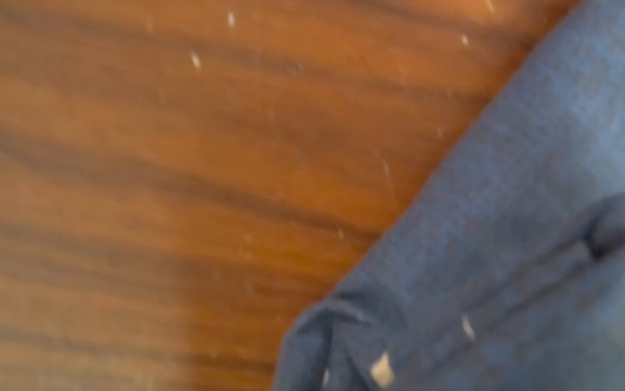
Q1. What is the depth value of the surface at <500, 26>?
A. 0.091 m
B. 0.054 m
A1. A. 0.091 m

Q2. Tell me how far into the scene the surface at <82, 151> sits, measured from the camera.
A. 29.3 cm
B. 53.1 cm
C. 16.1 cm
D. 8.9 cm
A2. D. 8.9 cm

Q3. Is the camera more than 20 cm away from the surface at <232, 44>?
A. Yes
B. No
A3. B. No

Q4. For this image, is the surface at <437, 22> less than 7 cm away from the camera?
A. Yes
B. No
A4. B. No

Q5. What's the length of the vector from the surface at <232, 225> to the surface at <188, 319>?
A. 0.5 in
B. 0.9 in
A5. B. 0.9 in

